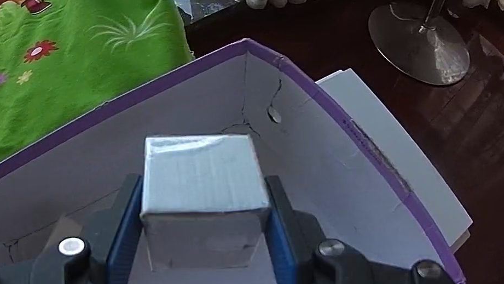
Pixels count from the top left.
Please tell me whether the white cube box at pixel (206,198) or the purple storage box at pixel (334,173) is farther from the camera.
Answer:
The purple storage box.
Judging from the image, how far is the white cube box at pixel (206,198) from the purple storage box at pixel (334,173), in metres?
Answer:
0.178 metres.
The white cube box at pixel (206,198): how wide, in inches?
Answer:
1.5 inches.
